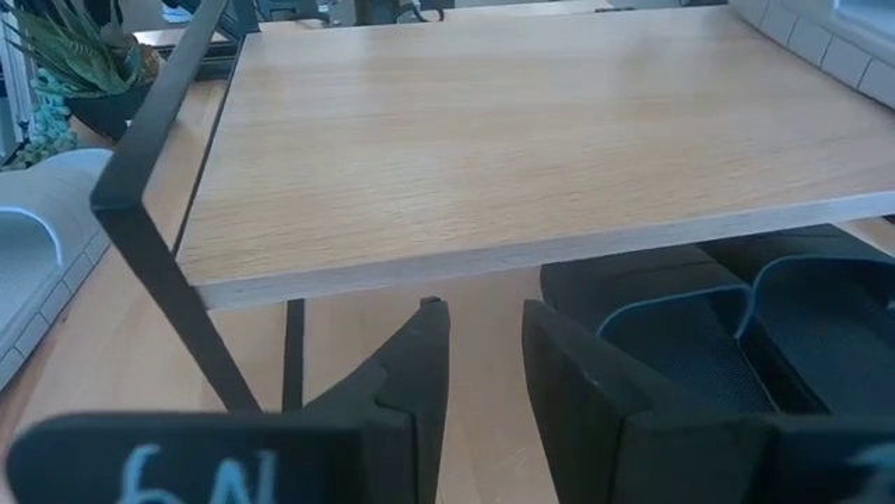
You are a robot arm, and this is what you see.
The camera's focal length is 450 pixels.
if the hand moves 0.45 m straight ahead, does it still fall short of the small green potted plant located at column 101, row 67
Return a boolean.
False
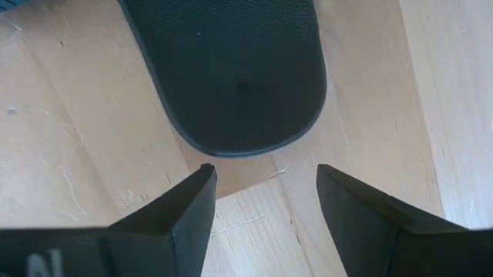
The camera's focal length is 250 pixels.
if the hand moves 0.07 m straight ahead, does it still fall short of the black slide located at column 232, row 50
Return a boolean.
False
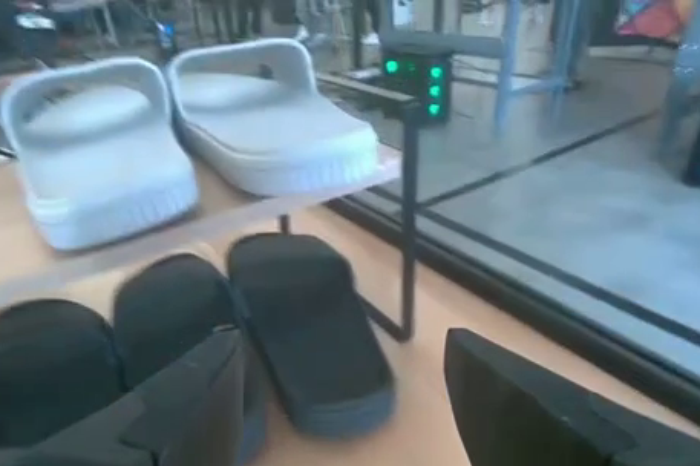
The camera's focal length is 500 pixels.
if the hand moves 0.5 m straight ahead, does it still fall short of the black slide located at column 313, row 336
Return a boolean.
False
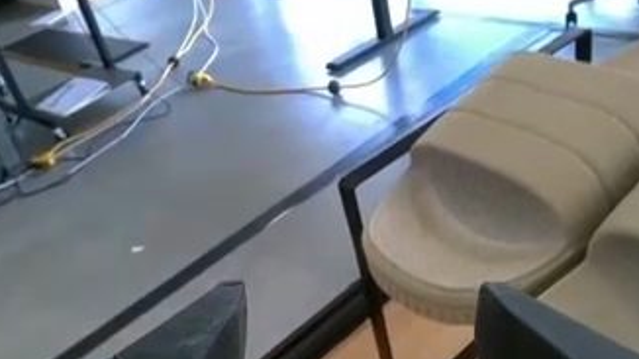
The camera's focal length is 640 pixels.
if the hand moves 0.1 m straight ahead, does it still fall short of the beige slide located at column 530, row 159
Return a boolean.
True
